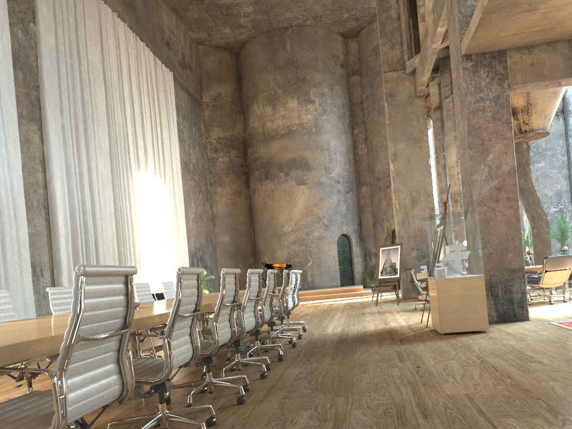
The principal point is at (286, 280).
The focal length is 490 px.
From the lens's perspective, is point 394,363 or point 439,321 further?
point 439,321

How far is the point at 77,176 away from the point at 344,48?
1575 cm

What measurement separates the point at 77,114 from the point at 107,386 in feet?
35.8

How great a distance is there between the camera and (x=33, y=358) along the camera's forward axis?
400 centimetres

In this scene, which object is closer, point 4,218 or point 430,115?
point 4,218

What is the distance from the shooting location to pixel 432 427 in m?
2.75

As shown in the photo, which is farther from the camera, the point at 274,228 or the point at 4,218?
the point at 274,228

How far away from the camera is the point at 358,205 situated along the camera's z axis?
22.3 meters

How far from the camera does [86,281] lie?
1848 millimetres

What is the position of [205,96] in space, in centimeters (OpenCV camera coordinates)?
(-356, -819, 2179)

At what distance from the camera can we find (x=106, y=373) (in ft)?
6.90

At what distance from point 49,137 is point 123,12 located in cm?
665

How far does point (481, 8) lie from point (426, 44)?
20.3 ft

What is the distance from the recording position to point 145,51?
50.9 ft

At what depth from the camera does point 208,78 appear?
21.9m

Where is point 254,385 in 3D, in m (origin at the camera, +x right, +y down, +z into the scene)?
(-0.27, 0.91, 4.29)

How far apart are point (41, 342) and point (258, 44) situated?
72.6 ft

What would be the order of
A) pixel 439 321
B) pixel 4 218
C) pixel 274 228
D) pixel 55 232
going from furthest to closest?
1. pixel 274 228
2. pixel 55 232
3. pixel 4 218
4. pixel 439 321

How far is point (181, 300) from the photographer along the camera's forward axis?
2.73 m

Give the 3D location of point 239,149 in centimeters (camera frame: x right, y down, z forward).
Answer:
(-215, -605, 2267)

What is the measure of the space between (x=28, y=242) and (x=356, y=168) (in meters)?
16.1

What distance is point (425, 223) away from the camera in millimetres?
30356

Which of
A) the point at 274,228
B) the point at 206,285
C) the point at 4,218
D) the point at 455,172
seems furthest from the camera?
the point at 274,228
